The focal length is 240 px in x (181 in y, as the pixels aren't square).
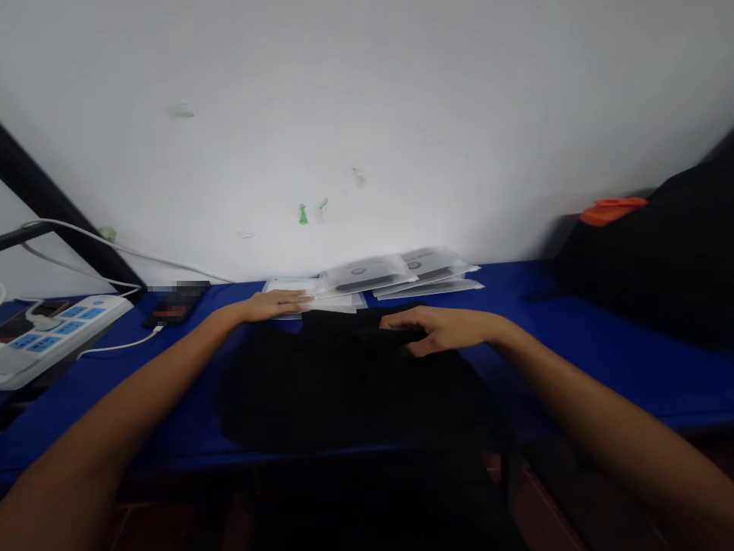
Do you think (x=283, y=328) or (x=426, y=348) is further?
(x=283, y=328)

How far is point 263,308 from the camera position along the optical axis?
353 millimetres

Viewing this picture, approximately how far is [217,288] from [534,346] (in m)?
0.578

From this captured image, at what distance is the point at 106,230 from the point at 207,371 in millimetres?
406

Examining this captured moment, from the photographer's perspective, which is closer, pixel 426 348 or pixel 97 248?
pixel 426 348

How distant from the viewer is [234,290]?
20.89 inches

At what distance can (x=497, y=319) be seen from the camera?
0.955 ft

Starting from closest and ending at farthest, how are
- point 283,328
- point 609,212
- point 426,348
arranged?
1. point 426,348
2. point 283,328
3. point 609,212

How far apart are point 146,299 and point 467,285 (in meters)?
0.658

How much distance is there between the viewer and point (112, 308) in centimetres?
40.1

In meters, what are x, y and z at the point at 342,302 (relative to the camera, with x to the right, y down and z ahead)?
(-0.051, 0.069, 0.468)

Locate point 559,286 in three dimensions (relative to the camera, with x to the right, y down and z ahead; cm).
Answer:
(34.9, 2.8, 52.2)

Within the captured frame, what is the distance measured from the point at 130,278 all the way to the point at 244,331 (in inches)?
13.38

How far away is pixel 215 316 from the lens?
1.067 feet

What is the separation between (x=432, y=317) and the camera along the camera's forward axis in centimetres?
29.0

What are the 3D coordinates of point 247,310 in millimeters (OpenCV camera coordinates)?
(-179, 70, 341)

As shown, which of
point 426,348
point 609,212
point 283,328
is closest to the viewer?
point 426,348

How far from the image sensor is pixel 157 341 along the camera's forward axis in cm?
36.9

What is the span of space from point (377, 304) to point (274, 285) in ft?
0.742

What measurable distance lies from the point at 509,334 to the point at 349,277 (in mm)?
281

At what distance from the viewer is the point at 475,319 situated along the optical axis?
286mm

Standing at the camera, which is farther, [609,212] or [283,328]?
[609,212]

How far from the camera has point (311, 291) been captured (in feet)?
1.642
